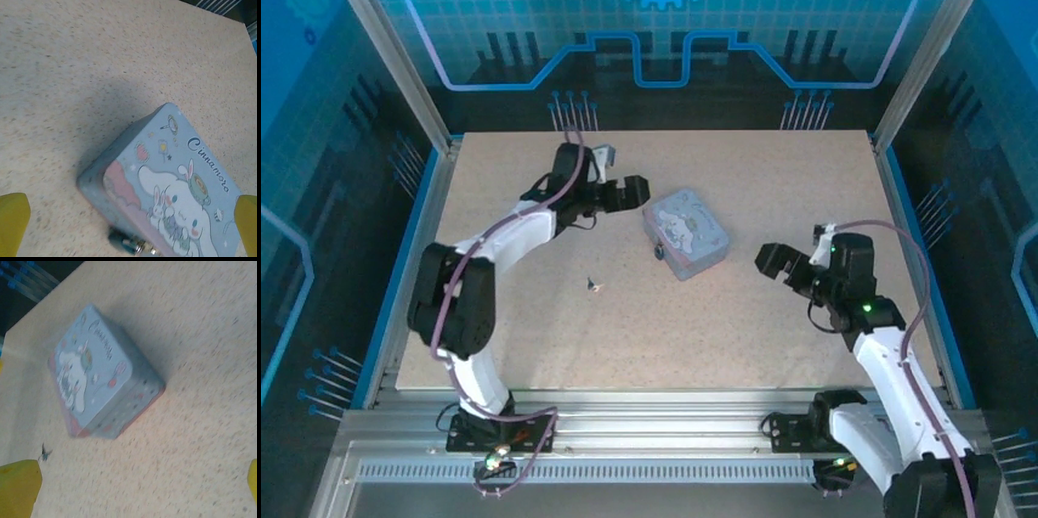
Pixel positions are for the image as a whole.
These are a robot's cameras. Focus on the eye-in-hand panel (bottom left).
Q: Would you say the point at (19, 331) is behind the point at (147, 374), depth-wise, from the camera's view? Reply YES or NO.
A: YES
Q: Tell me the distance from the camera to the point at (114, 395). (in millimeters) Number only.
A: 243
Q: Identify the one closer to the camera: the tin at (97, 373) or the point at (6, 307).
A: tin at (97, 373)
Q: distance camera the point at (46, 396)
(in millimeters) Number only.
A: 500
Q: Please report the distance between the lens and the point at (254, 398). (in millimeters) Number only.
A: 211
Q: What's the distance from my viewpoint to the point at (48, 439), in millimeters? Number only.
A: 448
